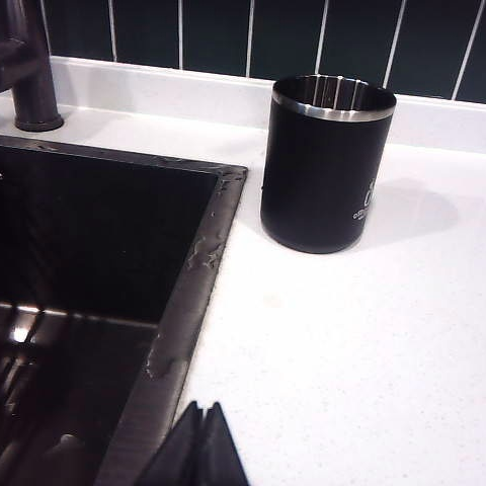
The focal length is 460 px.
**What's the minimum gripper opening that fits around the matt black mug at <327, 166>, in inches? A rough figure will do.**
3

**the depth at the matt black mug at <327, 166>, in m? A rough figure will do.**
0.30

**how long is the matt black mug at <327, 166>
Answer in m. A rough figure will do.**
0.13

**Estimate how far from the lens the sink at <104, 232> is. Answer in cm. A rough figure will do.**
48

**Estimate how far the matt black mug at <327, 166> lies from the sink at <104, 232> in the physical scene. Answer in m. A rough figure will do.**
0.27

